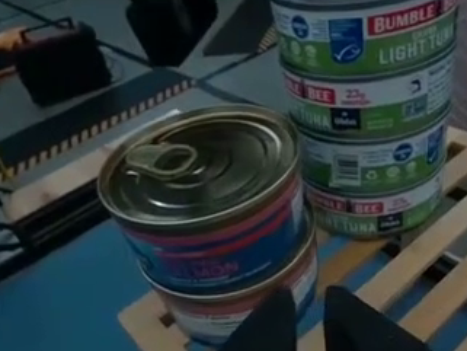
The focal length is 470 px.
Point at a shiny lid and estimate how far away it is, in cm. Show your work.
Pixel: (208, 160)
Edges: (99, 187), (295, 147)
Size in the image = sqrt((295 - 99)^2 + (187 - 147)^2) = 200 px
Real size: about 8.3 cm
Distance from the camera = focal length * real size / size in the image = 470 * 8.3 / 200 = 19.5 cm
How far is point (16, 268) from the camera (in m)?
0.56
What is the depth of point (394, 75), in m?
0.19
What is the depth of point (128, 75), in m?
3.18
